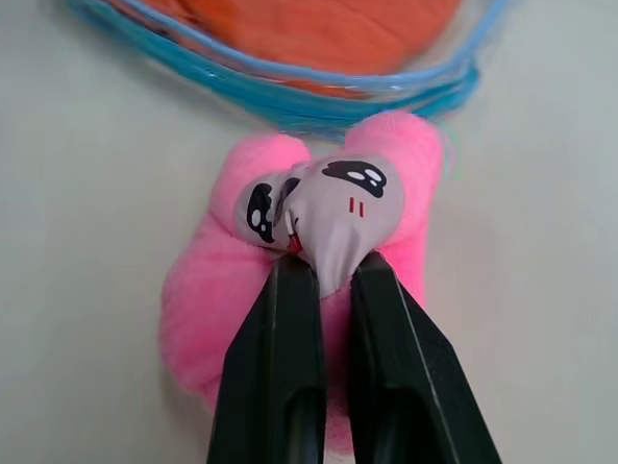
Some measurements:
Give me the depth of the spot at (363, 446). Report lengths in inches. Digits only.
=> 2.6
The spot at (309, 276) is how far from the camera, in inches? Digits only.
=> 2.8
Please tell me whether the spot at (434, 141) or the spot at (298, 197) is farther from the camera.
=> spot at (434, 141)
